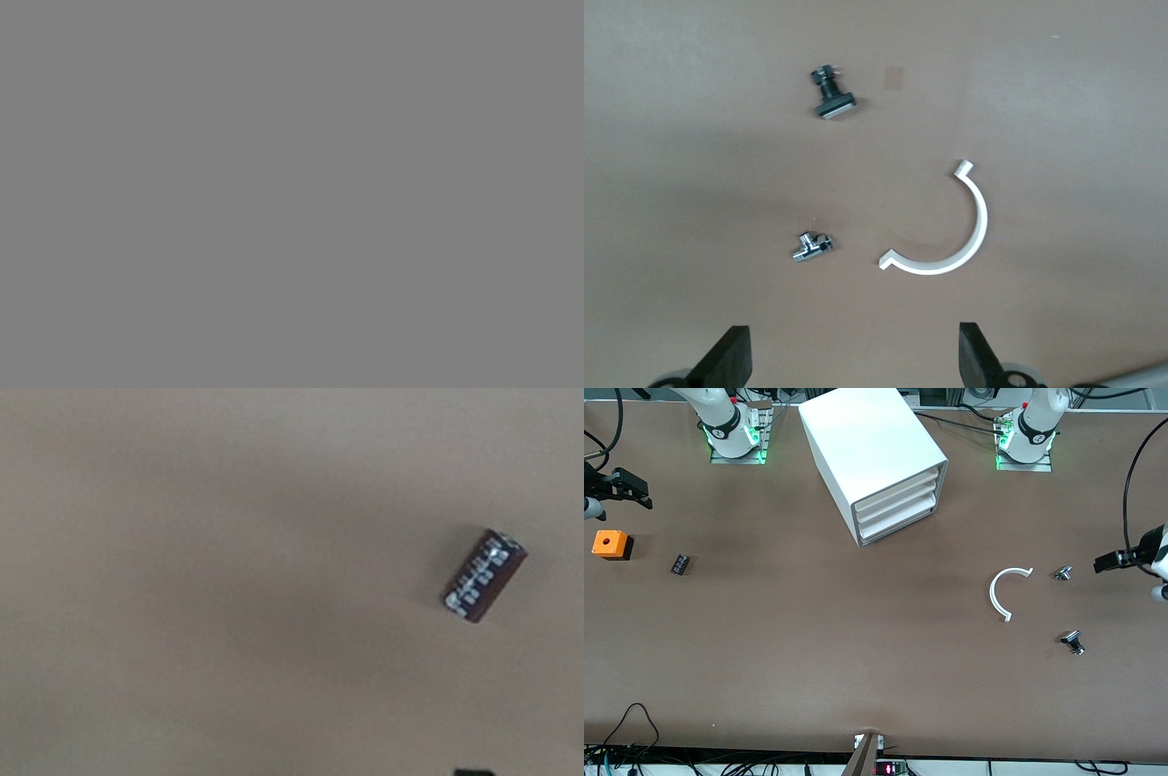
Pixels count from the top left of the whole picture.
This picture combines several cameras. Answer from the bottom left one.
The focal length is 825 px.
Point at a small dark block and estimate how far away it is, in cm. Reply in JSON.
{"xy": [485, 573], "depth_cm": 55.8}
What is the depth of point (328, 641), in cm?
60.6
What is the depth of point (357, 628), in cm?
60.2
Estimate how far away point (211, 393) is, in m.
0.574
